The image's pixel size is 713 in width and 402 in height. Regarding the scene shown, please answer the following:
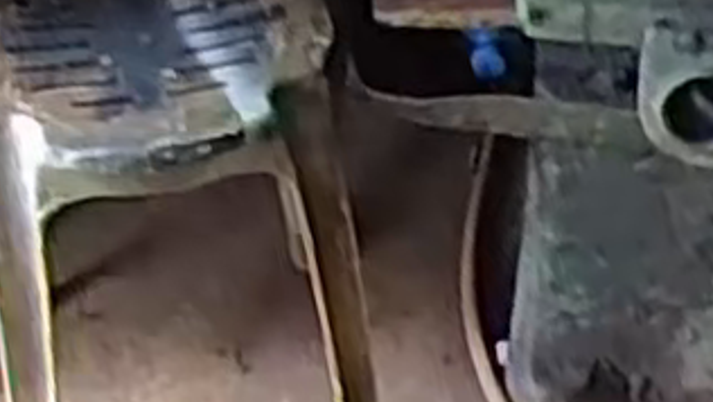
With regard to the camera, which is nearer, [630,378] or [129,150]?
[129,150]

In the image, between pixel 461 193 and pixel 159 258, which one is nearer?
pixel 461 193

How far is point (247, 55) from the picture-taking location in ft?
4.275

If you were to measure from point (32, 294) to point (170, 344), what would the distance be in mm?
340

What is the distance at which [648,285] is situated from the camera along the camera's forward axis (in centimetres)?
147.5

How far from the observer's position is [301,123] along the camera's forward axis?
1281mm

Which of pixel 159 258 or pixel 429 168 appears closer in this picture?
pixel 429 168

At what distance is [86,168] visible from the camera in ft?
4.008

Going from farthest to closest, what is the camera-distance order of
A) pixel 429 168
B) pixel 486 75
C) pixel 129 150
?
pixel 429 168
pixel 486 75
pixel 129 150

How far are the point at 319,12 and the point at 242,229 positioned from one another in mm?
408

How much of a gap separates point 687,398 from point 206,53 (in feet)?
1.889

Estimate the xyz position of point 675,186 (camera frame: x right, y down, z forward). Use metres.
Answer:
(0.286, -0.013, 1.399)

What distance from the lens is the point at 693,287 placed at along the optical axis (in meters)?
1.464

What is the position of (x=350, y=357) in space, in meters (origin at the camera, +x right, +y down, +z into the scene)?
(-0.005, 0.147, 1.485)

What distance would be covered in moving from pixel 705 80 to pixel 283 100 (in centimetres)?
33.1

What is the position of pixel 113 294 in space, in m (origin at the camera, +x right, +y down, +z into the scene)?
(-0.252, 0.098, 1.685)

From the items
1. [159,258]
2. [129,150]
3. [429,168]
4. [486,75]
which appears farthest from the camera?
[159,258]

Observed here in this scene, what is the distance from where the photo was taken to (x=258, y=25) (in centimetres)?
133.2

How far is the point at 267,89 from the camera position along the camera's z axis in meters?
1.272

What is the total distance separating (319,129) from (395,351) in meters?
0.344

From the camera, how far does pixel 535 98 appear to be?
133.1 centimetres

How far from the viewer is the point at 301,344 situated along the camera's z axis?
159.4 cm

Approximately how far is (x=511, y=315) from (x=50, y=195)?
555mm
